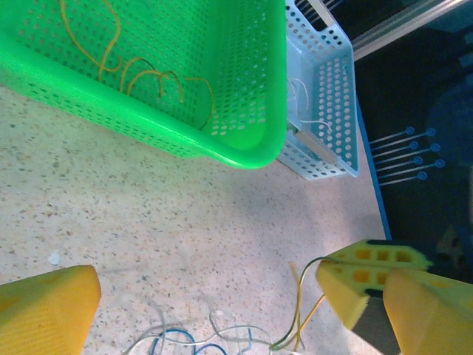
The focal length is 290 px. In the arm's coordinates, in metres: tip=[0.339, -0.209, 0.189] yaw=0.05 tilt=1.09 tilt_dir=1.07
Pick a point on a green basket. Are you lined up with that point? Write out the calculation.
Green basket: at (229, 44)
Where the gripper would land if it went straight down: (72, 287)
Offset right in the picture ≈ 0.113 m
Offset up in the picture ≈ 0.291 m
Picture right, in the arm's axes = (cos(yaw), sin(yaw)) = (cos(0.05), sin(0.05)) = (0.999, 0.050)
Picture up, in the arm's axes = (-sin(yaw), cos(yaw)) = (-0.050, 0.999)
Move = offset right × picture right + offset up × picture up = 0.113 × (0.999, 0.050) + 0.291 × (-0.050, 0.999) = (0.098, 0.296) m
Target = tip + move = (0.339, -0.209) + (0.098, 0.296) = (0.437, 0.087) m
Length of the move = √(0.098² + 0.296²) = 0.312 m
Lined up (within 0.02 m)? 0.312 ≥ 0.02, so no
